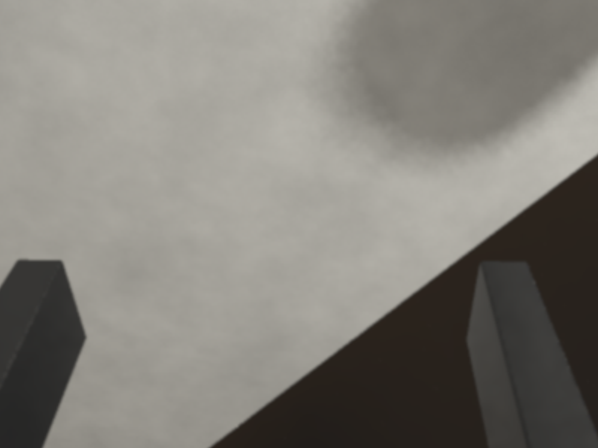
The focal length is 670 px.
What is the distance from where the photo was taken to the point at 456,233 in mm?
390

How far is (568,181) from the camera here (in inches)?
32.56

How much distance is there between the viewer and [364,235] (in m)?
0.40

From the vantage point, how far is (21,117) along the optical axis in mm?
354

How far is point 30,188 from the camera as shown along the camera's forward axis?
387 mm

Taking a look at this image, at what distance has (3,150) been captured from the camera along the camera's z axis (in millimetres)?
370

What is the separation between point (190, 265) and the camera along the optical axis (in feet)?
1.38
